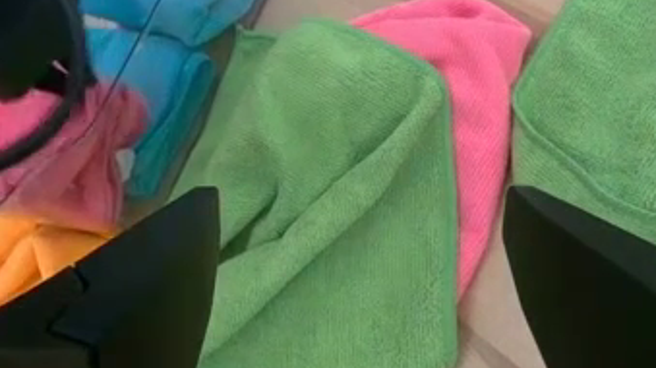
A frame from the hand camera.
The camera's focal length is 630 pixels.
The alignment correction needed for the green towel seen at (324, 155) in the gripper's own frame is 0.2 inches left and 3.1 inches down.
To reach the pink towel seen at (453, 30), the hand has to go right.
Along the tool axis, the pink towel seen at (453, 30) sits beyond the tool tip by 8.0 inches.
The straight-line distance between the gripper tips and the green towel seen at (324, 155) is 7.9 inches.
